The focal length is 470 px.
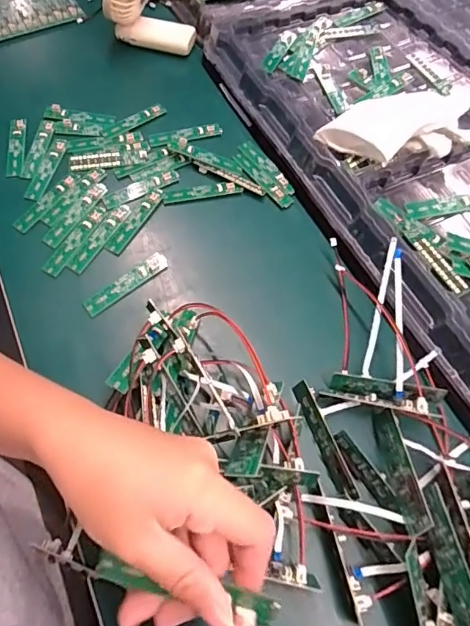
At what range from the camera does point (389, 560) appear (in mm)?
364

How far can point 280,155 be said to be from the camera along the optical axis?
485 mm

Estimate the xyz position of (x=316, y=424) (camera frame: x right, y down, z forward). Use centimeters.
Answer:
(5.8, 7.6, 39.6)

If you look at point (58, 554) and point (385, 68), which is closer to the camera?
point (58, 554)

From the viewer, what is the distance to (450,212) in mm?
467

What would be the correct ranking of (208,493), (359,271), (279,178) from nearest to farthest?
1. (208,493)
2. (359,271)
3. (279,178)

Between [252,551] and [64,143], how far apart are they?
41.7cm

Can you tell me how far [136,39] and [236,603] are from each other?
583 millimetres

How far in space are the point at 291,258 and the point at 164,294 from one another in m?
0.127

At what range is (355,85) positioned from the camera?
20.64 inches

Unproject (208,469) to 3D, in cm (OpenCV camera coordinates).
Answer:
(-1.5, 6.9, 24.3)

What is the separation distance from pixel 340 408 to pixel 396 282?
0.111 meters

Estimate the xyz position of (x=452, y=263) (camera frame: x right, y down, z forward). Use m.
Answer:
(0.188, -0.051, 0.441)

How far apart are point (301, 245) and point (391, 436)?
174 millimetres

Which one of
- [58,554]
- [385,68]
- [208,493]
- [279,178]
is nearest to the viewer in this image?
[208,493]

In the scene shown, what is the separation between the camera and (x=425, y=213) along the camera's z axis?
461 millimetres

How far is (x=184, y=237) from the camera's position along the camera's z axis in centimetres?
45.5

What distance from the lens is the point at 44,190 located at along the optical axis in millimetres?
451

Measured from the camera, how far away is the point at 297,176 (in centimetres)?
47.5

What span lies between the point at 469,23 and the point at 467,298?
1.394 ft

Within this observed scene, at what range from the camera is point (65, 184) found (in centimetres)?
45.2

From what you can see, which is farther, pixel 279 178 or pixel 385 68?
pixel 385 68
